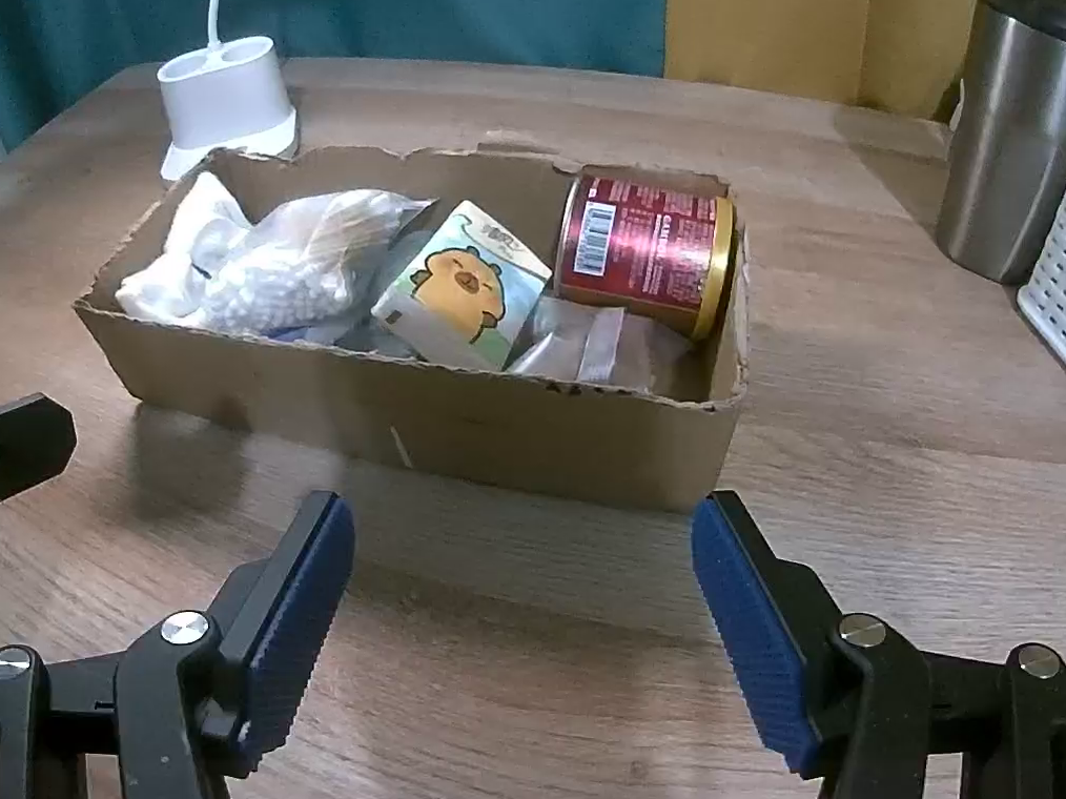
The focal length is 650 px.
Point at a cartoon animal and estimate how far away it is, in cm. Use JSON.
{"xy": [457, 284], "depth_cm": 22.4}
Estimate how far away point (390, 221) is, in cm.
26.6
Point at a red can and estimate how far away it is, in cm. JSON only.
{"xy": [638, 246], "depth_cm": 22.9}
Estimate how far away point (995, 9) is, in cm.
22.5
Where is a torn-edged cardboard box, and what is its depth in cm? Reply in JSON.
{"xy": [610, 446], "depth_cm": 19.8}
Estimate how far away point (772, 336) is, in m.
0.286
